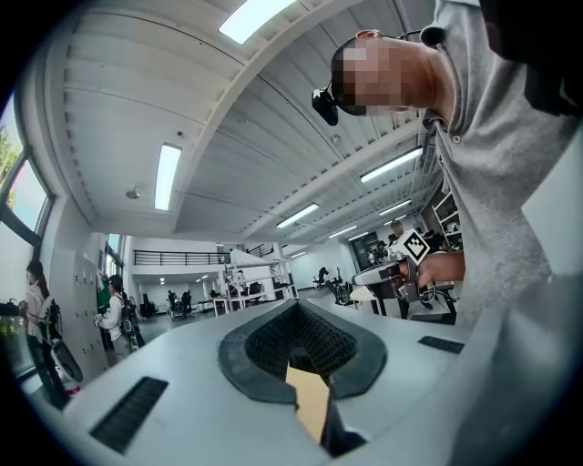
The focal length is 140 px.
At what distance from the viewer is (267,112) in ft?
3.842

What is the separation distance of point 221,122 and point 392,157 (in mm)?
2946

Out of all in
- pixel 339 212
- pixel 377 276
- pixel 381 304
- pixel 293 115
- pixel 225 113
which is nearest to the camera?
pixel 377 276

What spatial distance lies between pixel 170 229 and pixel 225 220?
4.119 feet

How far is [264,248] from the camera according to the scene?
4.977 meters

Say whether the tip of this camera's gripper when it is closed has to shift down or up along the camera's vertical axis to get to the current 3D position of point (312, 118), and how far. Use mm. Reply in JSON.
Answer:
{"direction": "up", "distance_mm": 1408}

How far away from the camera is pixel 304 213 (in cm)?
296.2

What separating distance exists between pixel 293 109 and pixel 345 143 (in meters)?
0.972

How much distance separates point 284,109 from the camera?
118.3cm

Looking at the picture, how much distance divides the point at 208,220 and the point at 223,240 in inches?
34.58

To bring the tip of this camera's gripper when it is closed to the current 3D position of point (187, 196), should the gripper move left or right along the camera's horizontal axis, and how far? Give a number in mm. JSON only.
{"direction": "left", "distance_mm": 1842}

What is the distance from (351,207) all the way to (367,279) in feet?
13.231

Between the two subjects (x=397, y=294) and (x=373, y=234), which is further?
(x=373, y=234)

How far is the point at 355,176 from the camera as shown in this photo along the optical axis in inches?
103.92

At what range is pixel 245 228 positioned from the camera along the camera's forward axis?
3.776 m

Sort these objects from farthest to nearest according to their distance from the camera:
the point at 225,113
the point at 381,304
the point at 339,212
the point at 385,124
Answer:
the point at 339,212
the point at 381,304
the point at 385,124
the point at 225,113

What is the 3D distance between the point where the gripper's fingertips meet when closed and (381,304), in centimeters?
254.6

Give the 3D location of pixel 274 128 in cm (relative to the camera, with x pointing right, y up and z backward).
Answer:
(-24.1, 122.8, -138.4)

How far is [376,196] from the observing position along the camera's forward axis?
3.620 meters

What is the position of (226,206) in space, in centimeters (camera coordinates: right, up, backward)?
(-137.7, 53.7, -256.2)

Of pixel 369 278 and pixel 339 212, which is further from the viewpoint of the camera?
pixel 339 212

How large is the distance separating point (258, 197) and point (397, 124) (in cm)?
271.4

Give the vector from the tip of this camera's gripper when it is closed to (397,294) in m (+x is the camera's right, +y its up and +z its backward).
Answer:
(0.241, -0.097, -0.163)

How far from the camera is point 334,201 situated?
3543mm

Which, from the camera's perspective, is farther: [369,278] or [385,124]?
[385,124]

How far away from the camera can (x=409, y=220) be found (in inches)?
173.35

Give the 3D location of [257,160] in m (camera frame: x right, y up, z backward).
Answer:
(-0.532, 1.021, -1.773)
